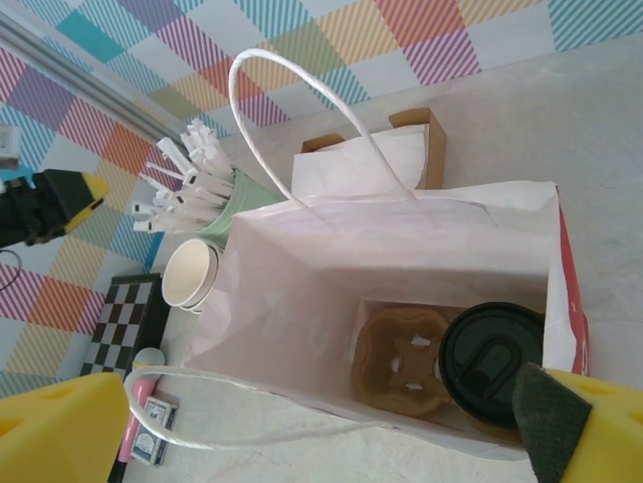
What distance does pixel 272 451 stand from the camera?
0.50m

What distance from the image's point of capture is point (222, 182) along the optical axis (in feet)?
1.56

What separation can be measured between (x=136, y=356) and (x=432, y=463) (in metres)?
0.51

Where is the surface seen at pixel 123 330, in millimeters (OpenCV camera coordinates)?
(-364, 164, 736)

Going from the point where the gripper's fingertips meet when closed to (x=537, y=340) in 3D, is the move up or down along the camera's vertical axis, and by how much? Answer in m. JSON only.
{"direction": "down", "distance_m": 0.032}

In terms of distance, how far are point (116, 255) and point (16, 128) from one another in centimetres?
44.3

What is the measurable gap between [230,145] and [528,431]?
832 millimetres

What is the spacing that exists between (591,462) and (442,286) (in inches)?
11.31

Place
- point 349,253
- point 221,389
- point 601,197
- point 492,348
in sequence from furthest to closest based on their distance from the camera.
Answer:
point 221,389 > point 601,197 > point 349,253 > point 492,348

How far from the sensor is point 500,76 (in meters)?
0.52

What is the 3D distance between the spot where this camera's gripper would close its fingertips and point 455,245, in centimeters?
19.9

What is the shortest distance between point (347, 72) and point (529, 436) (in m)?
0.60

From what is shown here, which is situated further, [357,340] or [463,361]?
[357,340]

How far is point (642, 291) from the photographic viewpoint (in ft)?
1.14

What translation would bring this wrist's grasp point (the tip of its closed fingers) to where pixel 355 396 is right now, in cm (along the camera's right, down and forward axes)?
(3.9, 12.9, 32.6)

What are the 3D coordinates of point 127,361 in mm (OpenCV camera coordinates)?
(-334, 209, 690)

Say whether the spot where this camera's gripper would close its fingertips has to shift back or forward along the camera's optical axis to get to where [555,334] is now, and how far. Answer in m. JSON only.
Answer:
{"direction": "forward", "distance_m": 0.073}

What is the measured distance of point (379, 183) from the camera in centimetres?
51.5

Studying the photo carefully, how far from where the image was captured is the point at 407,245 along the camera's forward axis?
0.939ft

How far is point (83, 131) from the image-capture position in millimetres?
793

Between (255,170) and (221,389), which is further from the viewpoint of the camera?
(255,170)

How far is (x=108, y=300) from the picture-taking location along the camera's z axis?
81.2cm

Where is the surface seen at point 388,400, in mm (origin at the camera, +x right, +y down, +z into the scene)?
(71, 158, 393)

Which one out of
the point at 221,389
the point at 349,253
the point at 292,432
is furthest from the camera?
the point at 221,389

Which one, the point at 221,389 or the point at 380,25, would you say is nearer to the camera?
the point at 380,25

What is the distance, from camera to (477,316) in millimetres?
300

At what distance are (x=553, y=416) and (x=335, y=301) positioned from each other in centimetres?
32.5
